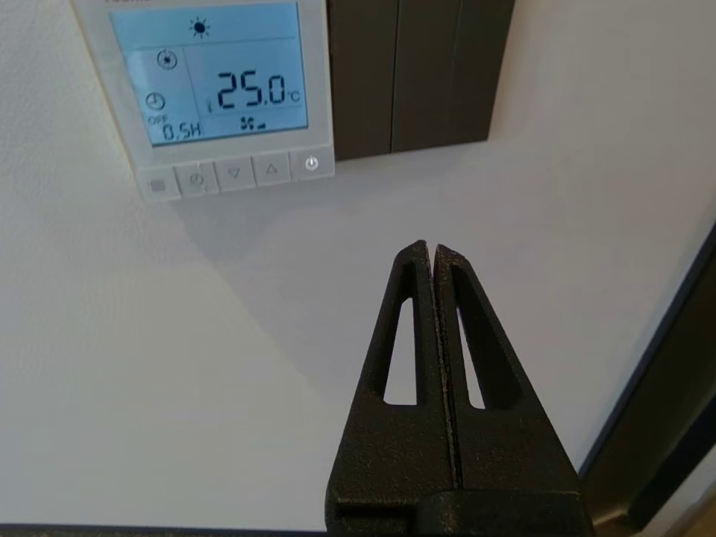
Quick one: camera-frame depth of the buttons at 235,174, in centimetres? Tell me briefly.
Maybe 21.0 centimeters.
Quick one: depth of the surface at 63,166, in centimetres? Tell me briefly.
Maybe 20.9 centimeters.
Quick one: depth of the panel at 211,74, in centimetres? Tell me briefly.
Maybe 18.1 centimeters.
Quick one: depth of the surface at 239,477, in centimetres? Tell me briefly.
Maybe 39.1 centimeters.
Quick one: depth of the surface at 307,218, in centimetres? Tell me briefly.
Maybe 25.4 centimeters.
